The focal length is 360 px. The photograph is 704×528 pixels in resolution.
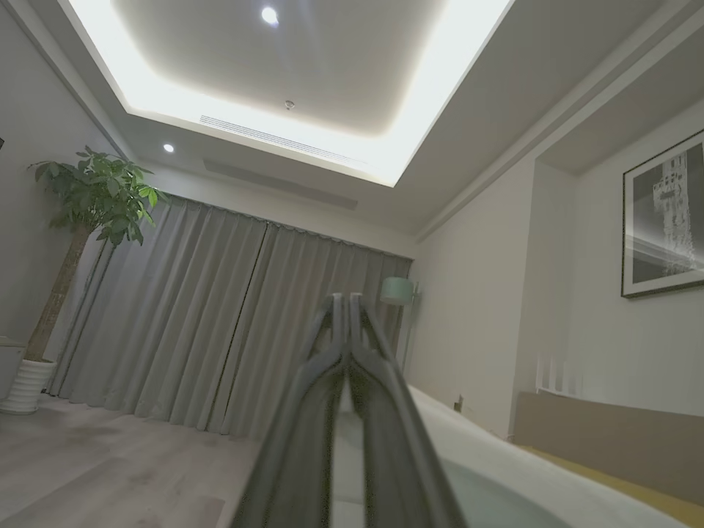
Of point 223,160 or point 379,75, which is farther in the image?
point 223,160

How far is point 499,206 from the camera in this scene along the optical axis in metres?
2.298

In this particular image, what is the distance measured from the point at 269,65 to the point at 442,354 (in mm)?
2235

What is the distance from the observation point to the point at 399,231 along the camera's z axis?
3.826 meters

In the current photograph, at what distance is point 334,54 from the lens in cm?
213.2

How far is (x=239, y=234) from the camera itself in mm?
3529

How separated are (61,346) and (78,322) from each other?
9.37 inches

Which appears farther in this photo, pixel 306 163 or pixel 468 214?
pixel 306 163

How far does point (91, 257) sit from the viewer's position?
307.9 cm

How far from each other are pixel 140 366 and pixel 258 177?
2018 millimetres

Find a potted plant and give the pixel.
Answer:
(88,197)

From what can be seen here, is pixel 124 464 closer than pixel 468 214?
Yes

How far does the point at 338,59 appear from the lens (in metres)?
2.155

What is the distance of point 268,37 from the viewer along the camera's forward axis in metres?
2.106

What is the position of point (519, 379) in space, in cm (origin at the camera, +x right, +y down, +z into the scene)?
(78.2, 54.0, 165.5)

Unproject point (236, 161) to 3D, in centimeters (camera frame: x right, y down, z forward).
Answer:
(-104.7, -92.7, 325.3)

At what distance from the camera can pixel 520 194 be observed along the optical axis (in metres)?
2.068

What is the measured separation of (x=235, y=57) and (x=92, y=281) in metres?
2.329
